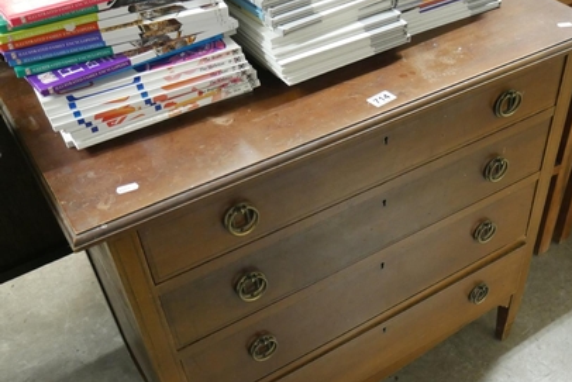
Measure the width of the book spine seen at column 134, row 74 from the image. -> Around 0.02 m.
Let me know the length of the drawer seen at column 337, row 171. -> Around 0.70 m.
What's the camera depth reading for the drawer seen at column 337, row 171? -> Around 1.54 m.
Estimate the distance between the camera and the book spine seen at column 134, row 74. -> Around 1.41 m.
